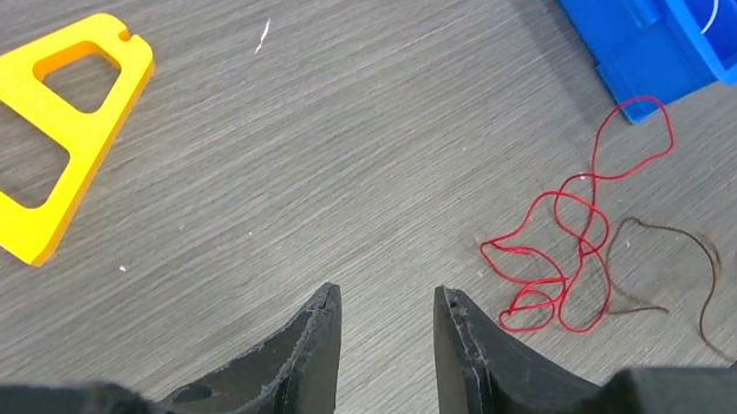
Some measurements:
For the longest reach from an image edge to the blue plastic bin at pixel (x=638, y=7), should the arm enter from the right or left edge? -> Left.
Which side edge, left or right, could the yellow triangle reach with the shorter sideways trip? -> Left.
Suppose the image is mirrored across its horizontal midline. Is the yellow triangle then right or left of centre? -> Left.
